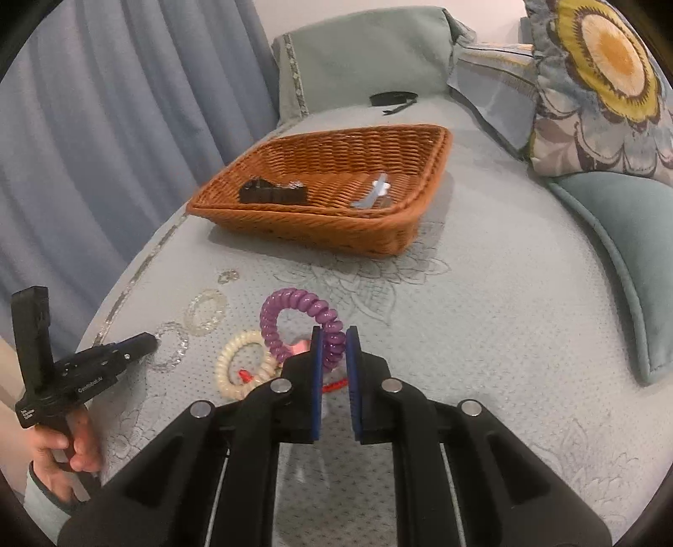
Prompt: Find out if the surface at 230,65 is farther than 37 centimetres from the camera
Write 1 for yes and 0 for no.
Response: 1

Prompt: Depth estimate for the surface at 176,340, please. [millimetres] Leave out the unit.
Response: 212

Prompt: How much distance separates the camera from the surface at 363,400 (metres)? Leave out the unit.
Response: 0.075

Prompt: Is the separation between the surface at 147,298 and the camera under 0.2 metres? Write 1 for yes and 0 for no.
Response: 0

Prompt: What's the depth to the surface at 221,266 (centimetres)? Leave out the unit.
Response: 27.3

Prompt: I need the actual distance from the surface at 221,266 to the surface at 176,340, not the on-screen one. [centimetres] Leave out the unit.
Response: 9.9

